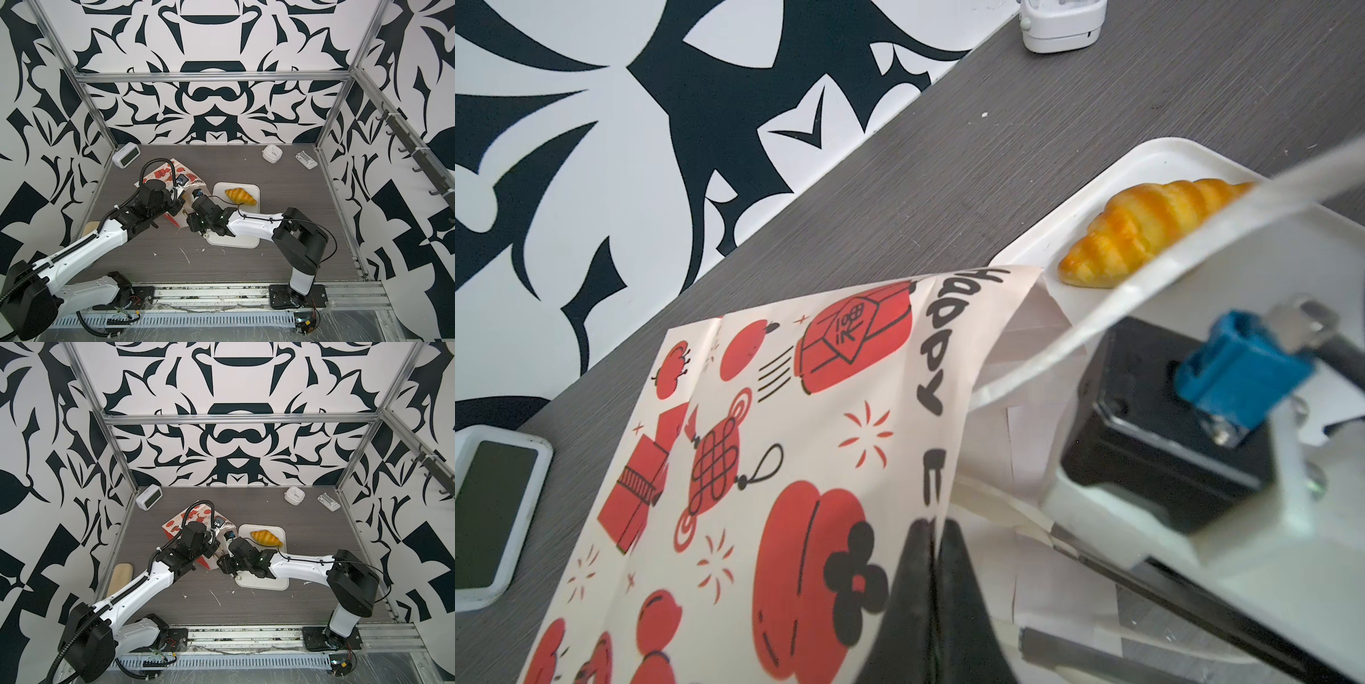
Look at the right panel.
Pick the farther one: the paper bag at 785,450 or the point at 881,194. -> the point at 881,194
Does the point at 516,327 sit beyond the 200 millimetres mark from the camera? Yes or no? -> yes
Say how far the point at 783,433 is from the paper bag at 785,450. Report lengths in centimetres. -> 0.8 centimetres
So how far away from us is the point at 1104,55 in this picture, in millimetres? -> 406 millimetres
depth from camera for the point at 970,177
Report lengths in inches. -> 15.6 inches
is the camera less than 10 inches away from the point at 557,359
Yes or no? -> no
